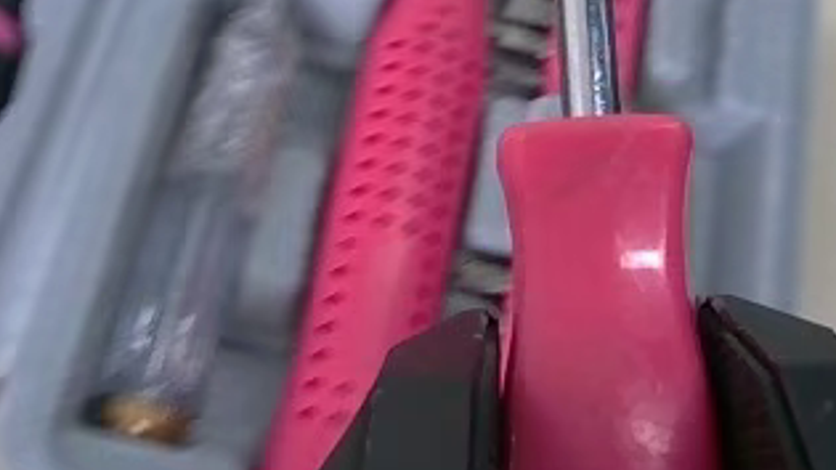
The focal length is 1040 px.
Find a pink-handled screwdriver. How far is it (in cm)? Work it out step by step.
Position in the image: (415, 110)
Edges: (346, 126), (472, 159)
Size in the image = √((472 - 346)² + (159 - 126)²) = 130 px
True size ≈ 2.2 cm
Distance from the camera = focal length · true size / size in the image = 1040 · 2.2 / 130 = 17.6 cm
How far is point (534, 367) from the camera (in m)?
0.088
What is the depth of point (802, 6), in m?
0.214
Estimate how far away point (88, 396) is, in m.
0.156
